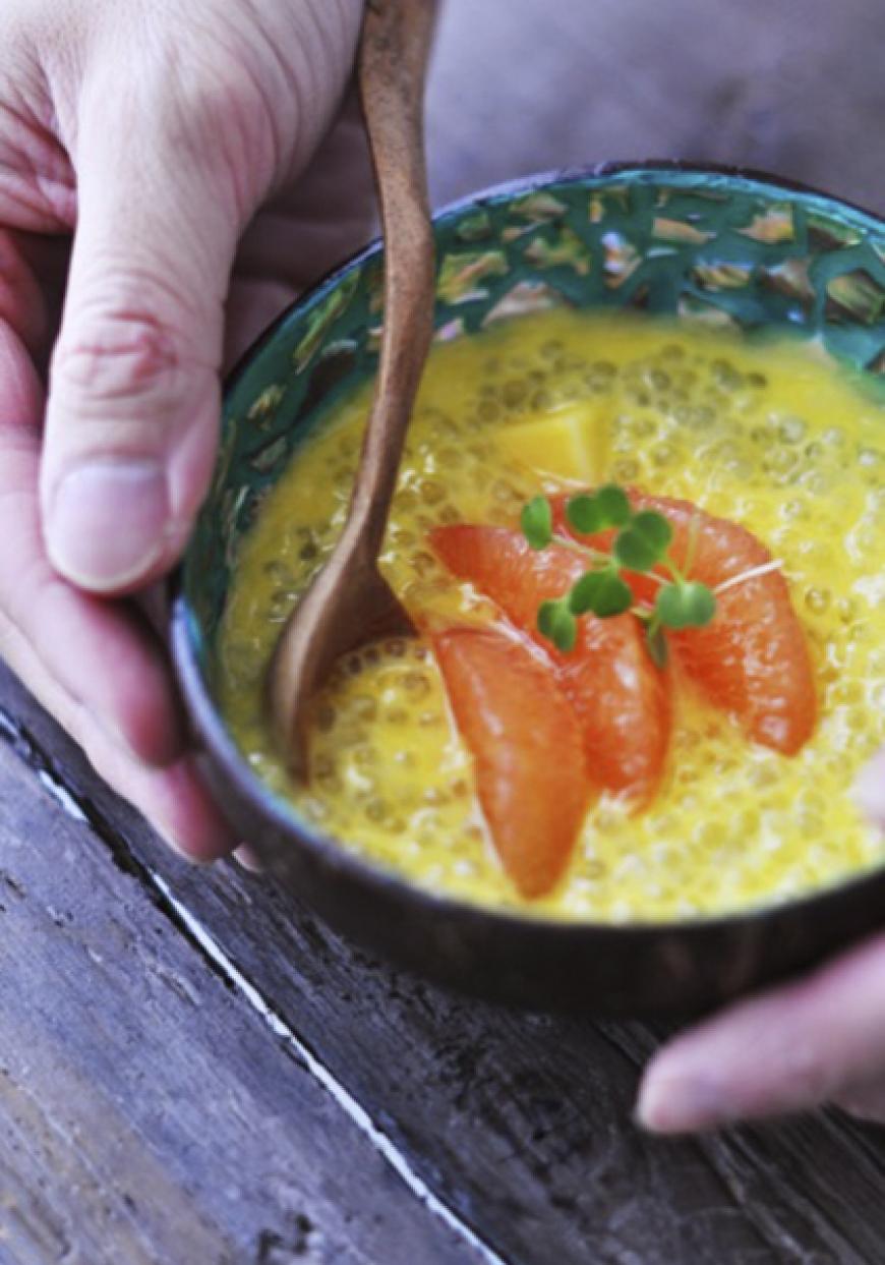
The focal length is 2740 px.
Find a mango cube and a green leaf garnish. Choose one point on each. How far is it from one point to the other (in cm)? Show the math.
Mango cube: at (561, 442), depth: about 42.6 cm
Green leaf garnish: at (607, 574), depth: about 38.2 cm
Gap in the image plane: about 2.2 cm
Depth gap = 42.6 - 38.2 = 4.4 cm
Total distance = sqrt(gap in the image plane^2 + depth gap^2) = sqrt(2.2^2 + 4.4^2) = 4.9 cm
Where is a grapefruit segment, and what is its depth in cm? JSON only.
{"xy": [584, 671], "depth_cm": 38.8}
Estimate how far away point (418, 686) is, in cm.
39.3
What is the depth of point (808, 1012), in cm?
35.3
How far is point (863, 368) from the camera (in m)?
0.432
